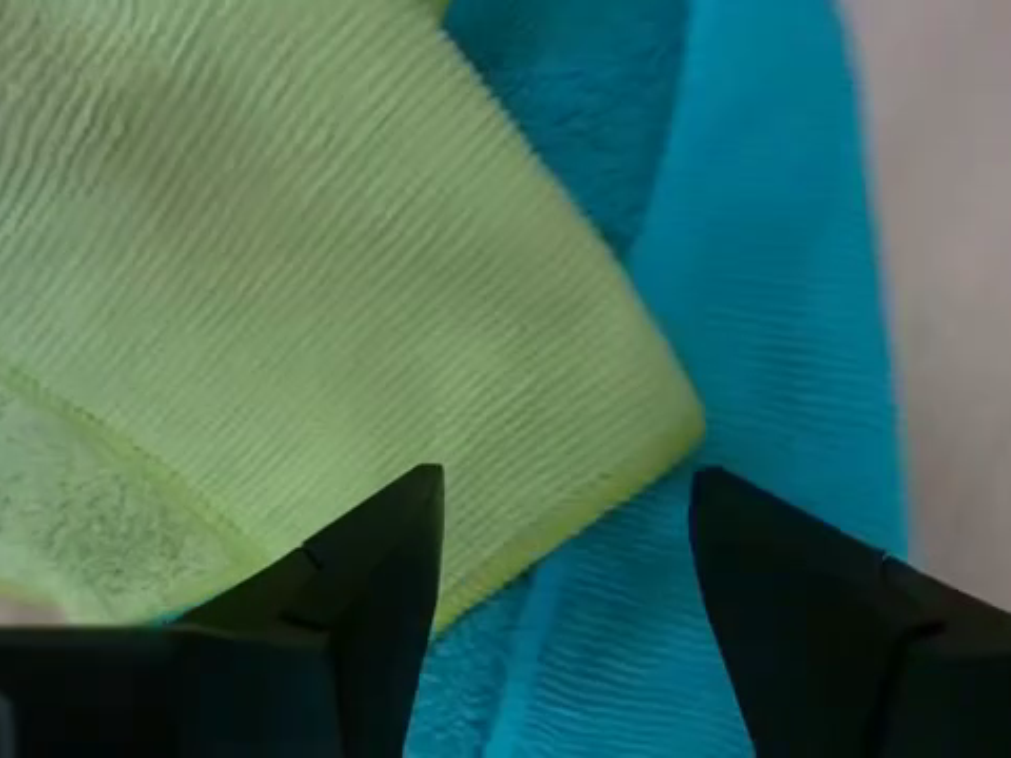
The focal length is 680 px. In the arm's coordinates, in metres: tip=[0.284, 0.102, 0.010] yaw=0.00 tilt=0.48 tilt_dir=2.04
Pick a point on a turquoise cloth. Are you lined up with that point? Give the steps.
Turquoise cloth: pixel (757, 316)
Going straight down, the gripper lands at: (578, 499)
Error right in the picture ≈ 0.030 m
Error up in the picture ≈ 0.030 m
Picture right, in the arm's axes = (cos(yaw), sin(yaw)) = (cos(0.00), sin(0.00)) = (1.000, 0.000)
Picture up, in the arm's axes = (-sin(yaw), cos(yaw)) = (0.000, 1.000)
Move = error right · picture right + error up · picture up = 0.030 · (1.000, 0.000) + 0.030 · (0.000, 1.000) = (0.030, 0.030) m
Goal = tip + move = (0.284, 0.102) + (0.030, 0.030) = (0.314, 0.132) m
Distance to move = √(0.030² + 0.030²) = 0.042 m
Lined up (within 0.02 m)? 0.042 ≥ 0.02, so no
